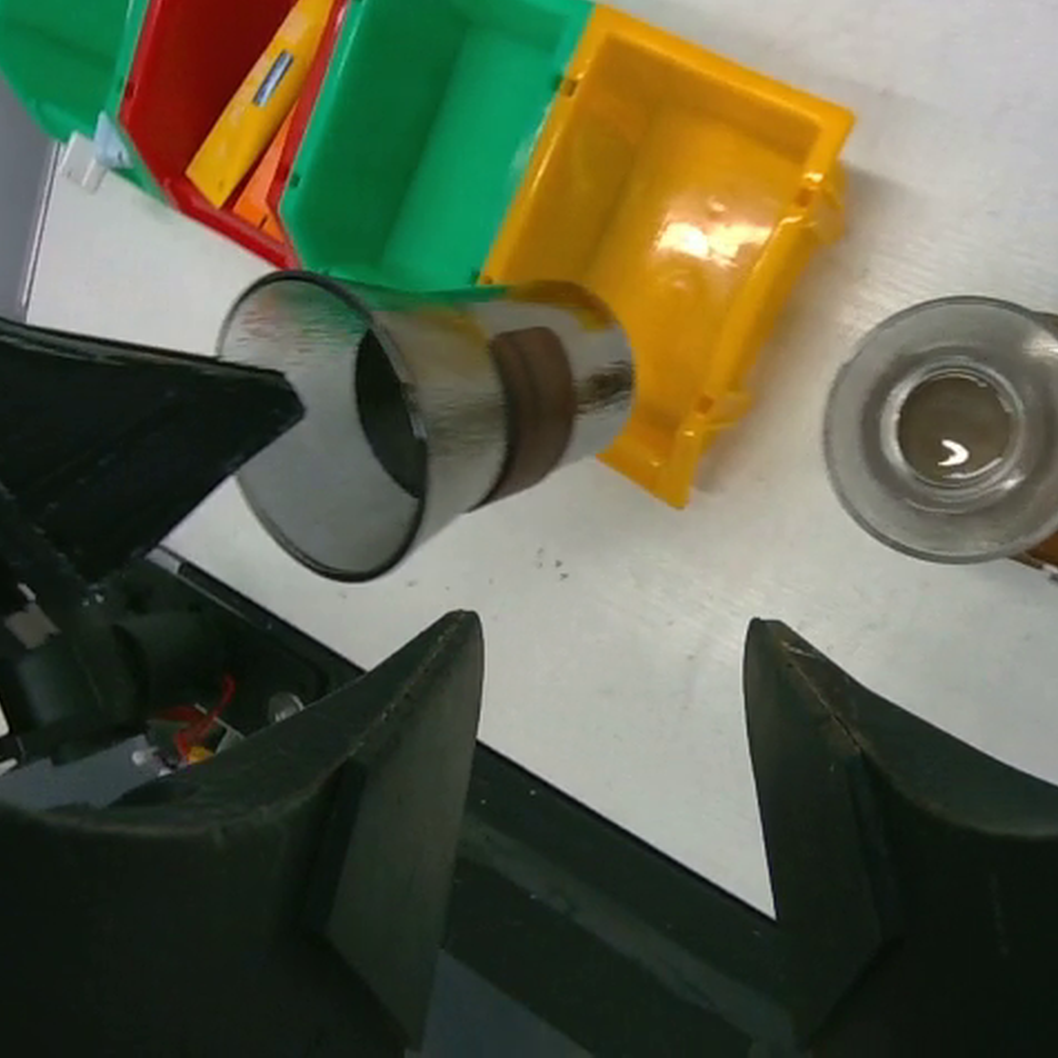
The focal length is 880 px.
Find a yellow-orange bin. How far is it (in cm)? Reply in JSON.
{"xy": [683, 190], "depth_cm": 42.5}
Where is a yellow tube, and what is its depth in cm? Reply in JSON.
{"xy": [263, 101], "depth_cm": 46.7}
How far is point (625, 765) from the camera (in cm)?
47.6
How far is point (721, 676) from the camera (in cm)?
45.0
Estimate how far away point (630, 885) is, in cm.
48.1
